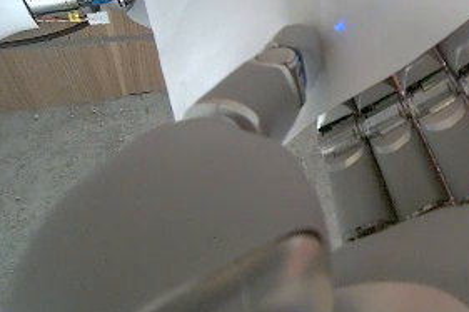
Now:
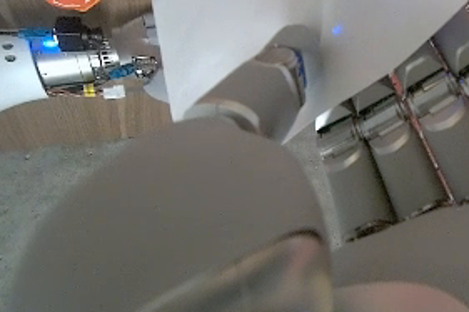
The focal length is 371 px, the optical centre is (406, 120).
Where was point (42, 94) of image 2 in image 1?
[31, 22]
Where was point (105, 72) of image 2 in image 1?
[88, 0]
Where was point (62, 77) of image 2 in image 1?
[48, 6]
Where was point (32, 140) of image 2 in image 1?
[38, 99]
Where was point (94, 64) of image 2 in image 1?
out of view
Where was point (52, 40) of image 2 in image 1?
out of view
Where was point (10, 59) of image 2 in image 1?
out of view
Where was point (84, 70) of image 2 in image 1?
out of view
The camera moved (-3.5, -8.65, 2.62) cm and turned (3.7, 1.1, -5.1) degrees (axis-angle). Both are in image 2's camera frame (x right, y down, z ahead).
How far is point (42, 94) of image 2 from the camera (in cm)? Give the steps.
Match in image 1: (31, 22)
Lens distortion: small, but non-square pixels can throw off triangulation
Estimated depth ≈ 39.0 cm
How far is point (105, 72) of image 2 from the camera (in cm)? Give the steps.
Match in image 1: (88, 0)
Lens distortion: small, but non-square pixels can throw off triangulation
Estimated depth ≈ 40.7 cm
